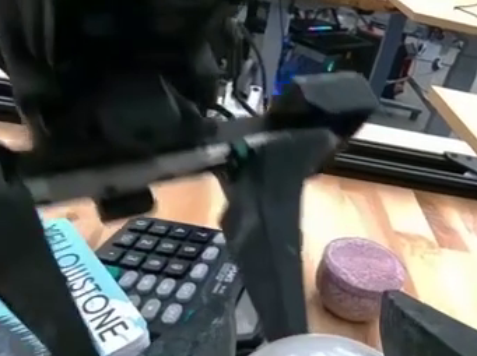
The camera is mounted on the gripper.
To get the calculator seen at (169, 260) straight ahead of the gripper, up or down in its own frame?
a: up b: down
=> b
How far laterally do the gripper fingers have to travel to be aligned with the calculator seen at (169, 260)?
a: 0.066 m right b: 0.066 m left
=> b
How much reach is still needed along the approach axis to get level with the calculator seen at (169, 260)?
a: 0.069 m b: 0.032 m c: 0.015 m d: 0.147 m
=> d
